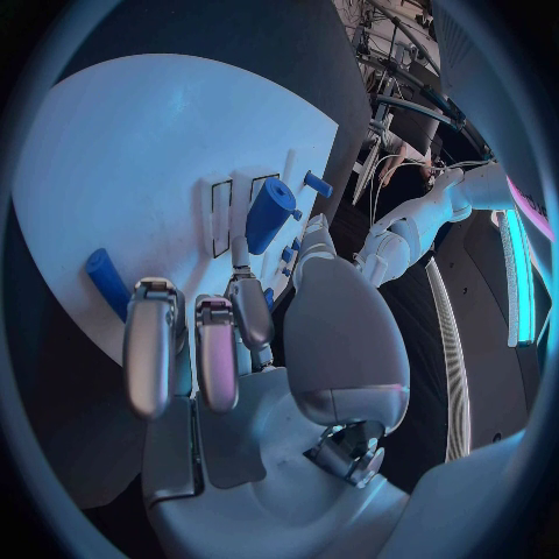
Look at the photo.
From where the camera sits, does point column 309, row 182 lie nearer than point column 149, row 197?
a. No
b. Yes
a
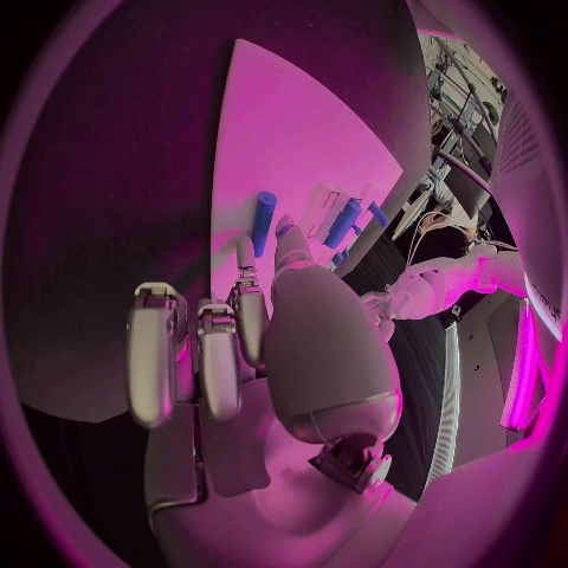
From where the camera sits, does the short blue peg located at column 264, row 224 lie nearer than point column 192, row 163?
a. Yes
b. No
b
